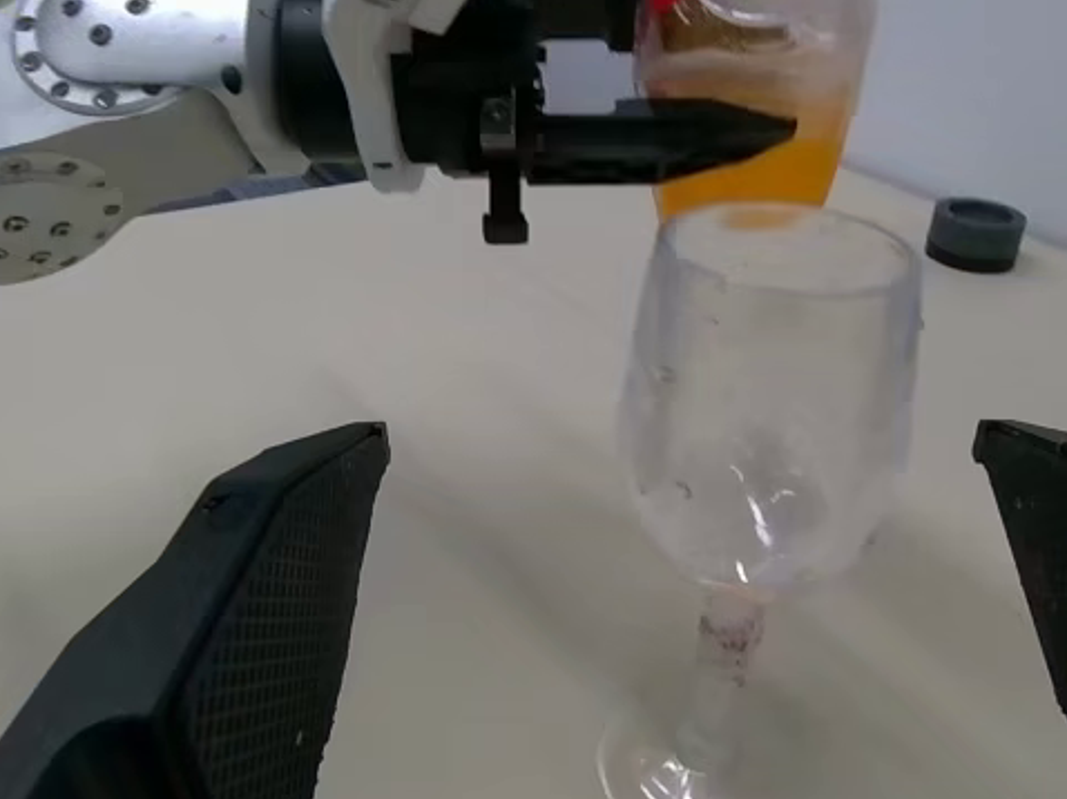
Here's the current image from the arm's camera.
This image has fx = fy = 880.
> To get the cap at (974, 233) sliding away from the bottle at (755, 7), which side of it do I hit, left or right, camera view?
left
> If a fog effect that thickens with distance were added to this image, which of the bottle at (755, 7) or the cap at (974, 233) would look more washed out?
the cap
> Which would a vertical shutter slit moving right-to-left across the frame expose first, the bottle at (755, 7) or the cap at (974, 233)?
the cap
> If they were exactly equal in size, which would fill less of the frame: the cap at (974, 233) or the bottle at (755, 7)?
the cap
